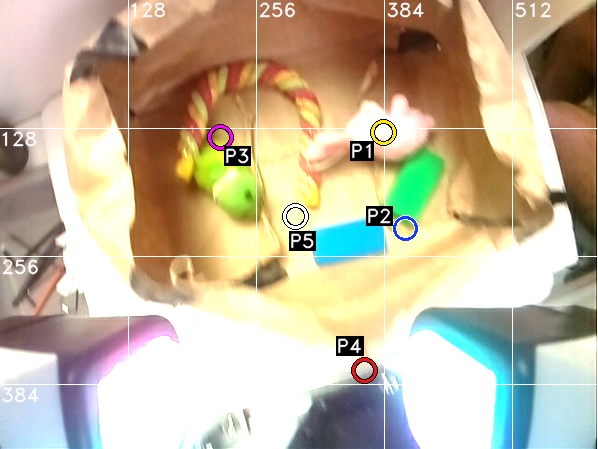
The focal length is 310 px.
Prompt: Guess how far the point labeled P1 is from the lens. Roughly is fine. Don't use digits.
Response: Twenty-four centimetres.

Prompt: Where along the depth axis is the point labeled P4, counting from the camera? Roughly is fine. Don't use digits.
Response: Twenty-nine centimetres.

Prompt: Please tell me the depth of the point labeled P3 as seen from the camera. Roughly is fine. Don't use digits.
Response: Twenty-seven centimetres.

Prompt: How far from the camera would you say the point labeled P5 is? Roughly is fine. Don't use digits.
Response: Twenty-eight centimetres.

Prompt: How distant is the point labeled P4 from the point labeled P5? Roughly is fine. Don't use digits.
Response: Sixteen centimetres.

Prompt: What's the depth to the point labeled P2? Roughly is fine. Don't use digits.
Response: Twenty-seven centimetres.

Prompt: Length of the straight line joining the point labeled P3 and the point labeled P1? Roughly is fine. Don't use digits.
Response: Fourteen centimetres.

